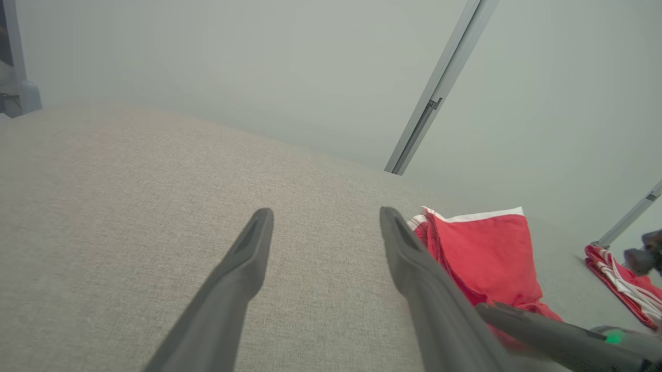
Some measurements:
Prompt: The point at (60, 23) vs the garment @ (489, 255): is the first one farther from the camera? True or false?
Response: true

